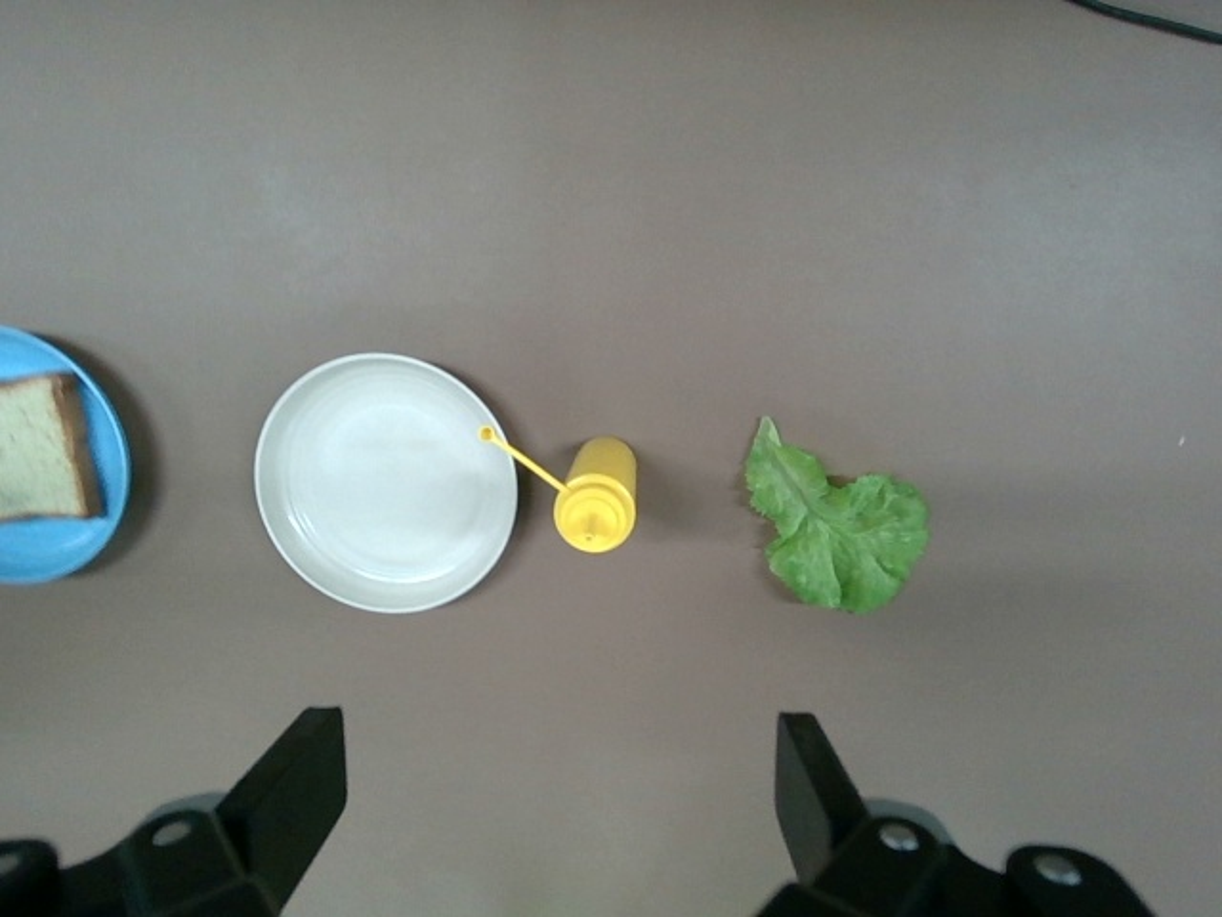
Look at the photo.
- spatial distance the lettuce leaf seen at (839, 533) to the yellow bottle seen at (596, 493): 9.0 inches
- deeper of the beige plate seen at (386, 484) and the yellow bottle: The beige plate
- width of the beige plate seen at (386, 484): 6.9 inches
- line length the blue plate seen at (77, 537) to the beige plate seen at (386, 484): 9.9 inches
- the toast slice camera depth: 21.7 inches
- the lettuce leaf camera range: 22.0 inches
